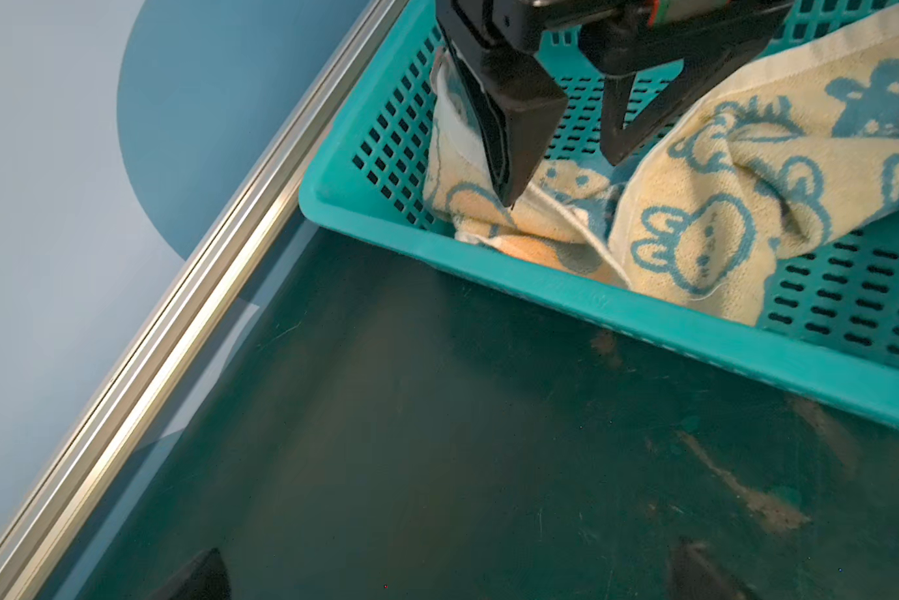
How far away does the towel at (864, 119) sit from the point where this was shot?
The camera is 229 mm from the towel.
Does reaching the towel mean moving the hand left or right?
The answer is right.
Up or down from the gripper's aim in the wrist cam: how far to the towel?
About 57 mm up.
